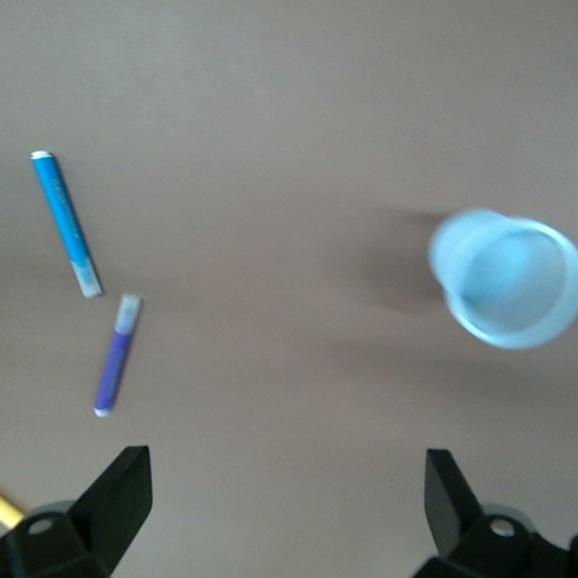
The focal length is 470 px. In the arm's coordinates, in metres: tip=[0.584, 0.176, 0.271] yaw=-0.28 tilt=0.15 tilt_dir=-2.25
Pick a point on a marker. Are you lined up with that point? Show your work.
Marker: at (45, 161)
Going straight down, the gripper lands at: (327, 280)
Error right in the picture ~ -0.246 m
Error up in the picture ~ 0.108 m
Picture right, in the arm's axes = (cos(yaw), sin(yaw)) = (cos(-0.28), sin(-0.28)) = (0.961, -0.276)
Picture up, in the arm's axes = (-sin(yaw), cos(yaw)) = (0.276, 0.961)
Move = error right * picture right + error up * picture up = -0.246 * (0.961, -0.276) + 0.108 * (0.276, 0.961) = (-0.207, 0.172) m
Goal = tip + move = (0.584, 0.176) + (-0.207, 0.172) = (0.377, 0.348) m
Distance to move = sqrt((-0.207)**2 + 0.172**2) = 0.269 m
Lined up (within 0.02 m)? 0.269 >= 0.02, so no
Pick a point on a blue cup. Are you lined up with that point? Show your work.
Blue cup: at (509, 273)
Going straight down, the gripper lands at: (327, 280)
Error right in the picture ~ 0.161 m
Error up in the picture ~ 0.007 m
Picture right, in the arm's axes = (cos(yaw), sin(yaw)) = (cos(-0.28), sin(-0.28)) = (0.961, -0.276)
Picture up, in the arm's axes = (-sin(yaw), cos(yaw)) = (0.276, 0.961)
Move = error right * picture right + error up * picture up = 0.161 * (0.961, -0.276) + 0.007 * (0.276, 0.961) = (0.157, -0.038) m
Goal = tip + move = (0.584, 0.176) + (0.157, -0.038) = (0.741, 0.138) m
Distance to move = sqrt(0.157**2 + (-0.038)**2) = 0.162 m
Lined up (within 0.02 m)? 0.162 >= 0.02, so no
